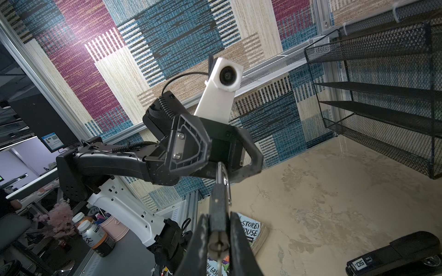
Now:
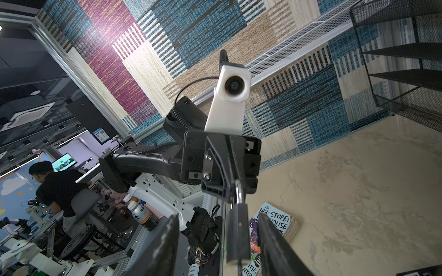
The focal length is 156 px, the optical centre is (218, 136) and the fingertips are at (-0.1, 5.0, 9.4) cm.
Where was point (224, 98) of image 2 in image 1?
[218, 86]
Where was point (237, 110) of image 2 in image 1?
[227, 99]
